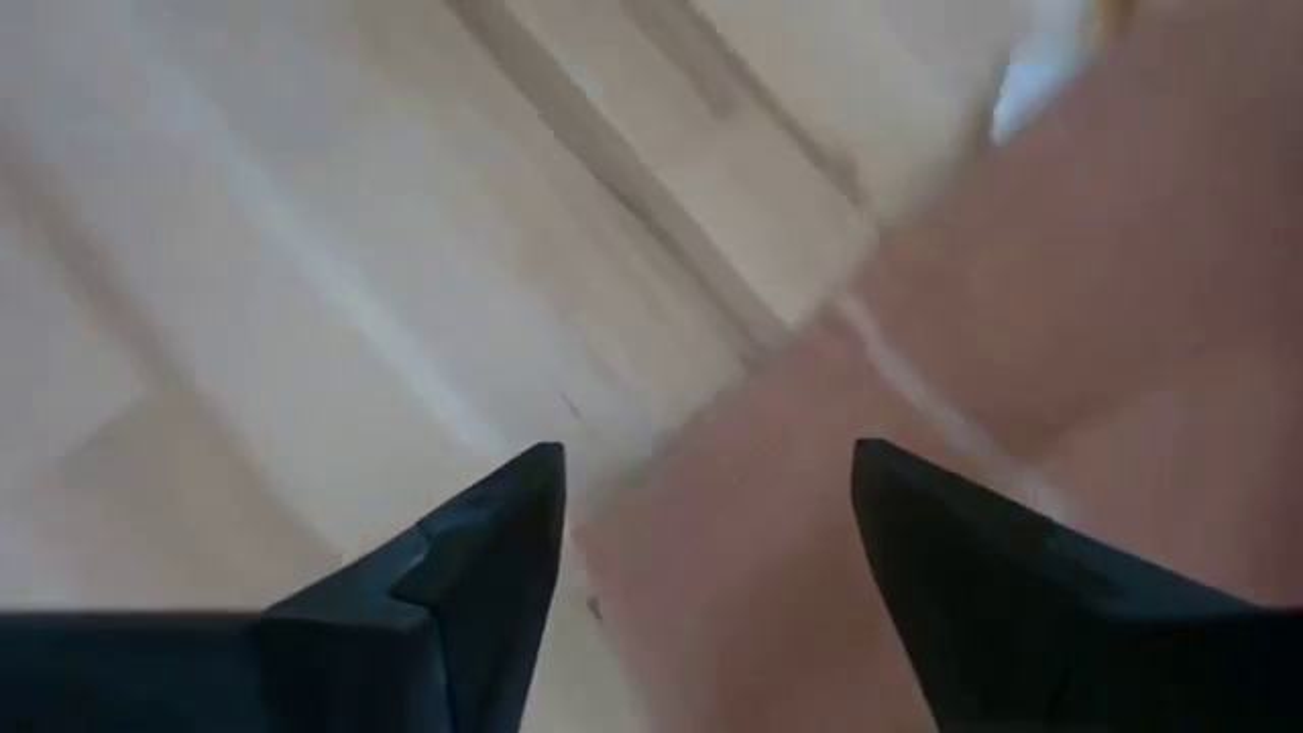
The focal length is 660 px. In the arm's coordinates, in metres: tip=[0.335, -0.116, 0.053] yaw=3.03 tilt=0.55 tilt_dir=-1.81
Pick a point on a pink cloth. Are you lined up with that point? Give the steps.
Pink cloth: pixel (919, 408)
Spot straight below the gripper: (672, 482)
Error right in the image ≈ 0.068 m
Error up in the image ≈ 0.020 m
Image right, in the arm's axes = (cos(yaw), sin(yaw)) = (cos(3.03), sin(3.03)) = (-0.994, 0.111)
Image up, in the arm's axes = (-sin(yaw), cos(yaw)) = (-0.111, -0.994)
Move = error right × image right + error up × image up = 0.068 × (-0.994, 0.111) + 0.020 × (-0.111, -0.994) = (-0.070, -0.012) m
Goal = tip + move = (0.335, -0.116) + (-0.070, -0.012) = (0.265, -0.128) m
Distance to move = √((-0.070)² + (-0.012)²) = 0.071 m
Lined up (within 0.02 m)? 0.071 ≥ 0.02, so no
